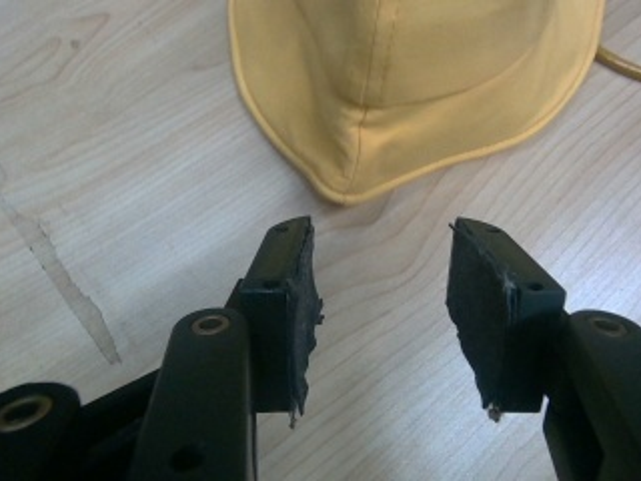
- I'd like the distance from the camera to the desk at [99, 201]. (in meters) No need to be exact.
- Around 0.20 meters.
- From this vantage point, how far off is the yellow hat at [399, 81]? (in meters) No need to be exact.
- The yellow hat at [399, 81] sits about 0.14 meters away.
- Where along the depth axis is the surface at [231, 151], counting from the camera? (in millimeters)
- Roughly 199 millimeters.
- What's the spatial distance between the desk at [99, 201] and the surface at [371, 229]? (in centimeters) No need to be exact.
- Straight line: 12 centimeters.
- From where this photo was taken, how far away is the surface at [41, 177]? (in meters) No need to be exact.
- 0.20 meters or so.
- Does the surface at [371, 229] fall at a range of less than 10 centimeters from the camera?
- No
